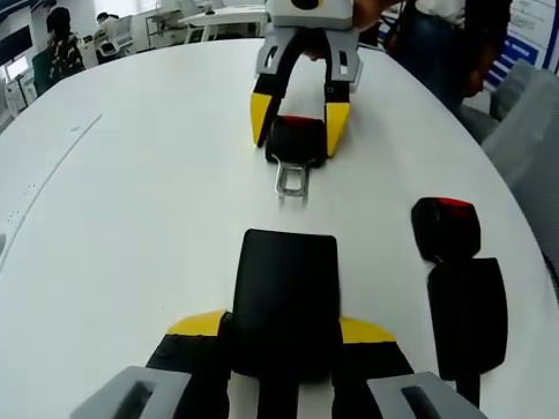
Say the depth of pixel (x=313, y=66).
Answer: roughly 39.4 centimeters
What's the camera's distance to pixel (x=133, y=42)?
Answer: roughly 283.6 centimeters
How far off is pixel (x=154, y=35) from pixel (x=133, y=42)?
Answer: roughly 38.3 centimeters
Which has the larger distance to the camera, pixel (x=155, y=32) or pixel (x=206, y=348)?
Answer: pixel (x=155, y=32)
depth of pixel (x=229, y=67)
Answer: roughly 38.1 centimeters
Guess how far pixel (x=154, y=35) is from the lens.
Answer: roughly 298.6 centimeters
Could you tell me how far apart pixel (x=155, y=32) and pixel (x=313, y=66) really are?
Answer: roughly 433.1 centimeters
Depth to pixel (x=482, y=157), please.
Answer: roughly 24.2 centimeters
